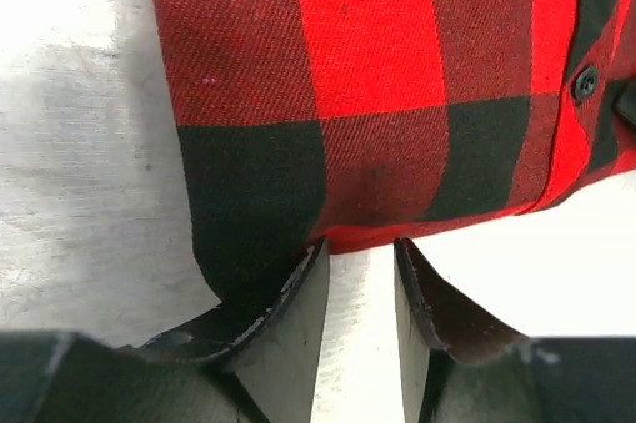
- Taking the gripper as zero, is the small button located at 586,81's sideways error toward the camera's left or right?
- Right.
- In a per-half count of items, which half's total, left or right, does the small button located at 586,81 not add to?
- Left.
